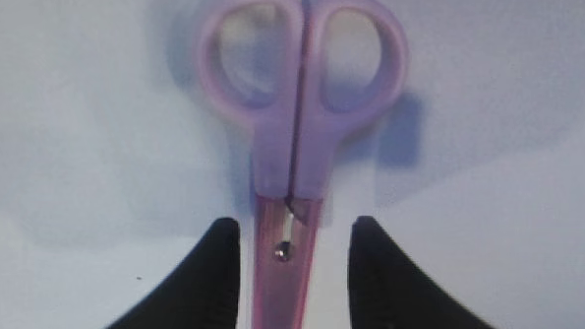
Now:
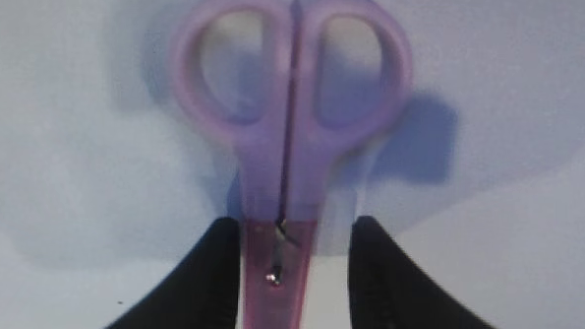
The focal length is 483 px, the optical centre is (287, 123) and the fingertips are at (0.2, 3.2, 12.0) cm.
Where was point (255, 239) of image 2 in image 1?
[265, 216]
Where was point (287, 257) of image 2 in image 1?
[295, 234]
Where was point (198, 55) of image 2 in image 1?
[218, 46]
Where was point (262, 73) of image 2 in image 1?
[274, 62]
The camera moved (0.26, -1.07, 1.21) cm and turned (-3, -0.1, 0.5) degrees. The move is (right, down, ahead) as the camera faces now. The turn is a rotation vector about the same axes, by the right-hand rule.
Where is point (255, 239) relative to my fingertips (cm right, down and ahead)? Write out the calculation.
Match in image 1: (265, 216)
Lens distortion: small
Corrected for the turn = (265, 216) rotated by (3, 0.1, -0.5) degrees = (267, 190)
Parallax in y = 190 - 239 = -49 px
Pixels from centre = 190 - 123 = 67 px
Depth = (focal length * move down - pixels from centre * move ahead) / parallax = (483 * (-1.07) - 67 * 1.21) / (-49) = (-516.81 - 81.07) / (-49) = -597.88 / (-49) = 12.2 cm
Right of the camera = (x - centre x) * depth / focal length = (255 - 287) * 12.2 / 483 = -0.8 cm
Down from the camera = (y - centre y) * depth / focal length = (239 - 123) * 12.2 / 483 = 2.9 cm
From the fingertips = (right, down, depth) - fingertips = (-0.8, 2.9, 12.2) - (0.2, 3.2, 12.0) = (-1.0, -0.3, 0.2) cm
Between the fingers? yes
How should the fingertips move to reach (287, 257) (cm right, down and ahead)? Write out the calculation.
Match in image 1: (295, 234)
Lens distortion: small
Corrected for the turn = (295, 234) rotated by (3, 0.1, -0.5) degrees = (297, 208)
Parallax in y = 208 - 257 = -49 px
Pixels from centre = 208 - 123 = 85 px
Depth = (focal length * move down - pixels from centre * move ahead) / parallax = (483 * (-1.07) - 85 * 1.21) / (-49) = (-516.81 - 102.85) / (-49) = -619.66 / (-49) = 12.6 cm
Right of the camera = (x - centre x) * depth / focal length = (287 - 287) * 12.6 / 483 = 0.0 cm
Down from the camera = (y - centre y) * depth / focal length = (257 - 123) * 12.6 / 483 = 3.5 cm
From the fingertips = (right, down, depth) - fingertips = (0.0, 3.5, 12.6) - (0.2, 3.2, 12.0) = (-0.2, 0.3, 0.6) cm
Between the fingers? yes
